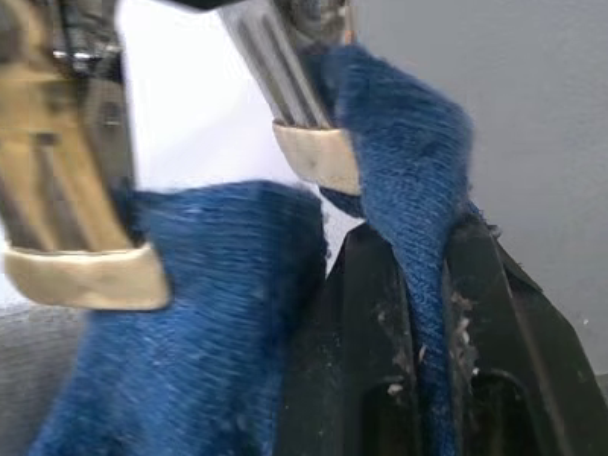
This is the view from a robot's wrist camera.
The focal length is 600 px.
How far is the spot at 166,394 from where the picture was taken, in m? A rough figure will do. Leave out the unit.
0.08
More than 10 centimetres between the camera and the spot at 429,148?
No
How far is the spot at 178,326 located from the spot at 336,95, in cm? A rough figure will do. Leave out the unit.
4
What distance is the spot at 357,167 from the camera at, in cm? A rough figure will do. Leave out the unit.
9
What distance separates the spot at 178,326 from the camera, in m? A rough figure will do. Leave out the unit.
0.08
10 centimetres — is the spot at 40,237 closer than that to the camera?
Yes
